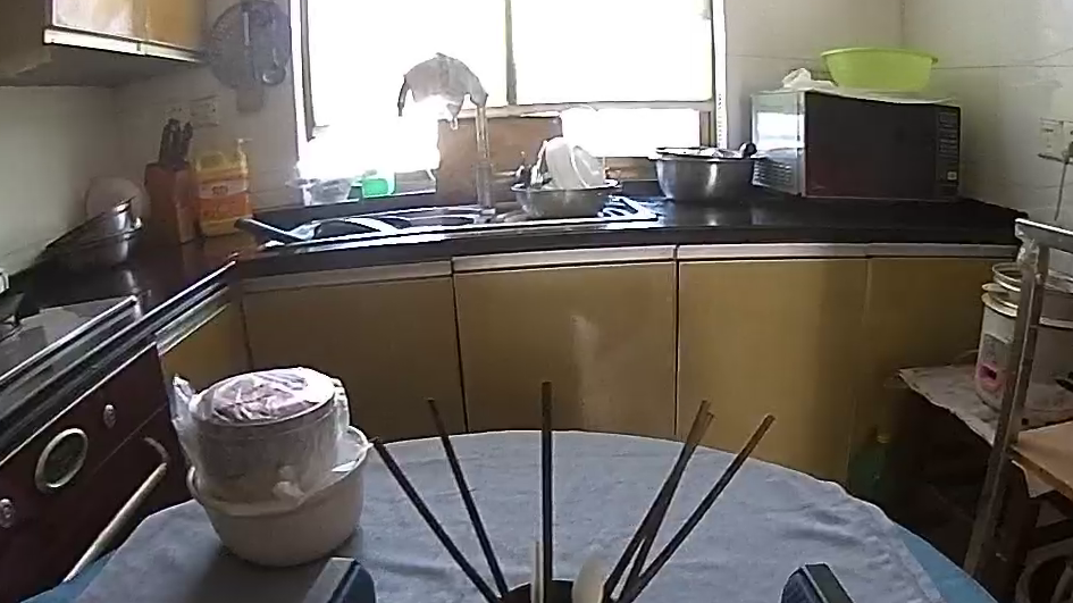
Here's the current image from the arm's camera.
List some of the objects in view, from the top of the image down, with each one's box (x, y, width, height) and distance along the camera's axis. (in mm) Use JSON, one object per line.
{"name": "black microwave oven", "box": [752, 90, 209, 111], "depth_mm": 1412}
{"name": "wooden knife block", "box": [144, 164, 55, 82], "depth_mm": 1511}
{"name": "white plastic bowl", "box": [188, 428, 183, 140], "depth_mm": 568}

